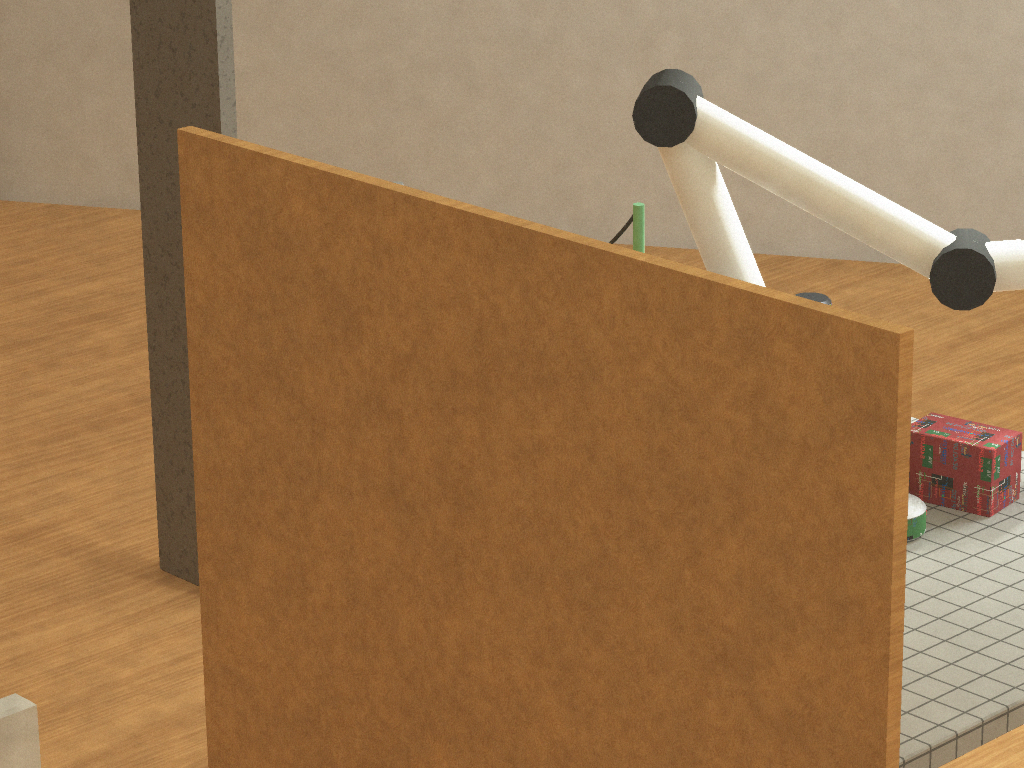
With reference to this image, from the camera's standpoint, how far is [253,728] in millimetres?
3628

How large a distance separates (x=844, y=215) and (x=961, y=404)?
2.097 metres

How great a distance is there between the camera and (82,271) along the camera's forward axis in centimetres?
649.5

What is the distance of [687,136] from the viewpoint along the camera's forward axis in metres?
3.647

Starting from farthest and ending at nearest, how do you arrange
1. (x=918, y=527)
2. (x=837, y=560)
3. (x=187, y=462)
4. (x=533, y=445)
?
(x=187, y=462) → (x=918, y=527) → (x=533, y=445) → (x=837, y=560)

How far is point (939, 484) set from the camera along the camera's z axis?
3.519 m

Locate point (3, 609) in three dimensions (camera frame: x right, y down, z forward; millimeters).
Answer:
(-800, 355, 4805)

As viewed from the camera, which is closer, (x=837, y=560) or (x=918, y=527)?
(x=837, y=560)

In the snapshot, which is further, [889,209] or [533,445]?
[889,209]

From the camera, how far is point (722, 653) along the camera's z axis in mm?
3006

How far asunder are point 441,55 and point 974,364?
145.0 centimetres

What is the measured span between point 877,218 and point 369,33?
3.180 metres

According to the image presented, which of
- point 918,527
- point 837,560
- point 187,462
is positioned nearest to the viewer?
point 837,560

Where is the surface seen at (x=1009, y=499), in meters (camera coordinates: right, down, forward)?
(0.574, 0.133, 3.524)

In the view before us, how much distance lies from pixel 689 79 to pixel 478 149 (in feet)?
9.816

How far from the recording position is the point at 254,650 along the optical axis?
358.8cm

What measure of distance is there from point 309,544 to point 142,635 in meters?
1.308

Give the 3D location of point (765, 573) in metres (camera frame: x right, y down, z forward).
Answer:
(0.244, 0.182, 2.935)

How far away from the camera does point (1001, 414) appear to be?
5.597m

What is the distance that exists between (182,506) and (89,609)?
0.720 feet

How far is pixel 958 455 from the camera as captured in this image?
3.493 metres

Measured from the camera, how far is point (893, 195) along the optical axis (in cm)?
643.8
